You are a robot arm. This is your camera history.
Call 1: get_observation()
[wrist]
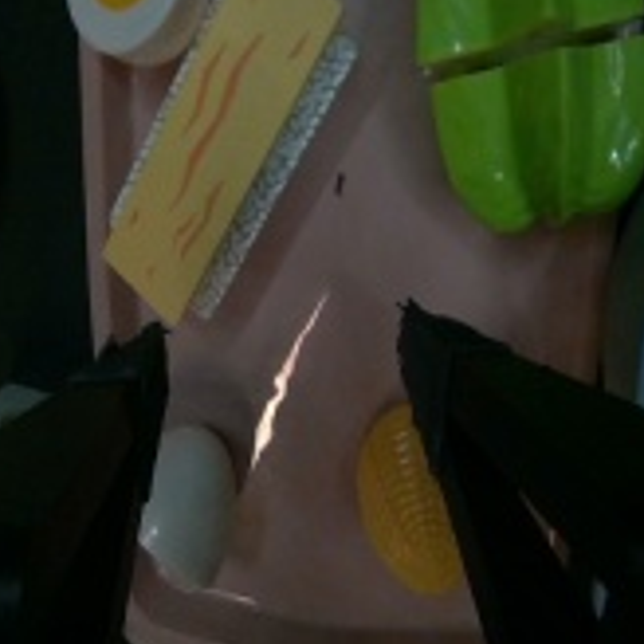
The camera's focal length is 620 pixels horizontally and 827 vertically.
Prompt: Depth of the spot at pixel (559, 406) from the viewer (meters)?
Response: 0.10 metres

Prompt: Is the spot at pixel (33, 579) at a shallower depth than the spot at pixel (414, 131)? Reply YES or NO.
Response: YES

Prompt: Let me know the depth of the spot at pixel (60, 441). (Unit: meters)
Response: 0.09 metres

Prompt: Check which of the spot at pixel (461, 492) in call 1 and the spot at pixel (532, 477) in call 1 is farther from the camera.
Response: the spot at pixel (461, 492) in call 1

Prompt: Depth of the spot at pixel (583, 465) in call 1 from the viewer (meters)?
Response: 0.09 metres

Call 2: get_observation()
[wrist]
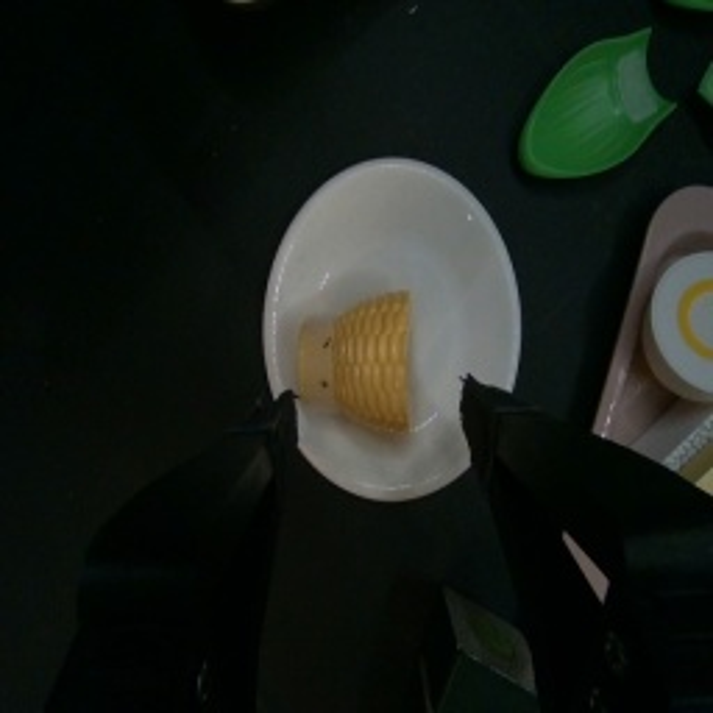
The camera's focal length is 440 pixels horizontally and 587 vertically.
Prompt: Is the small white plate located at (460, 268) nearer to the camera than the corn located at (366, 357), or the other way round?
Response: the corn

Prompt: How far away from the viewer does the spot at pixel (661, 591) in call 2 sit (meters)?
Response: 0.07 metres

